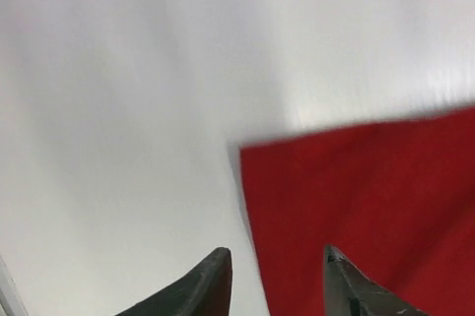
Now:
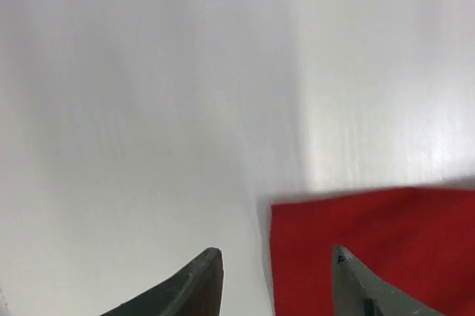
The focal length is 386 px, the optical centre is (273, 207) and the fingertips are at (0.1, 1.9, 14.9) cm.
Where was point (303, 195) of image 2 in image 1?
[271, 136]
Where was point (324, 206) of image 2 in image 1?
[293, 146]
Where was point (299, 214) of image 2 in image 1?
[268, 156]
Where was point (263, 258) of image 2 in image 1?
[239, 201]
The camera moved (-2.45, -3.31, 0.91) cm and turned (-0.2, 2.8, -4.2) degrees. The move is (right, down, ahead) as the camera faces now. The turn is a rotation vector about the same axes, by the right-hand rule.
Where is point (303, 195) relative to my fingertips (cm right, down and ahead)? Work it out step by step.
Match in image 1: (271, 136)
Lens distortion: small
Corrected for the turn = (271, 136) rotated by (0.2, -2.8, 4.2) degrees = (257, 134)
Parallax in y = 134 − 195 = -61 px
Pixels from centre = 134 − 207 = -73 px
Depth = (focal length × move down − pixels from centre × move ahead) ÷ parallax = (386 × (-3.31) − (-73) × 0.91) ÷ (-61) = (-1277.66 − (-66.43)) ÷ (-61) = -1211.23 ÷ (-61) = 19.9 cm
Right of the camera = (x − centre x) × depth ÷ focal length = (303 − 273) × 19.9 ÷ 386 = 1.5 cm
Down from the camera = (y − centre y) × depth ÷ focal length = (195 − 207) × 19.9 ÷ 386 = -0.6 cm
Offset = (right, down, depth) − fingertips = (1.5, -0.6, 19.9) − (0.1, 1.9, 14.9) = (1.4, -2.5, 5.0) cm
Is that point where the fingertips would close? no
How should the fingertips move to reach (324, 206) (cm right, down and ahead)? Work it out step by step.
Match in image 1: (293, 146)
Lens distortion: small
Corrected for the turn = (293, 146) rotated by (0.2, -2.8, 4.2) degrees = (279, 146)
Parallax in y = 146 − 206 = -60 px
Pixels from centre = 146 − 207 = -61 px
Depth = (focal length × move down − pixels from centre × move ahead) ÷ parallax = (386 × (-3.31) − (-61) × 0.91) ÷ (-60) = (-1277.66 − (-55.51)) ÷ (-60) = -1222.15 ÷ (-60) = 20.4 cm
Right of the camera = (x − centre x) × depth ÷ focal length = (324 − 273) × 20.4 ÷ 386 = 2.7 cm
Down from the camera = (y − centre y) × depth ÷ focal length = (206 − 207) × 20.4 ÷ 386 = -0.1 cm
Offset = (right, down, depth) − fingertips = (2.7, -0.1, 20.4) − (0.1, 1.9, 14.9) = (2.6, -2.0, 5.5) cm
Is that point where the fingertips would close? no
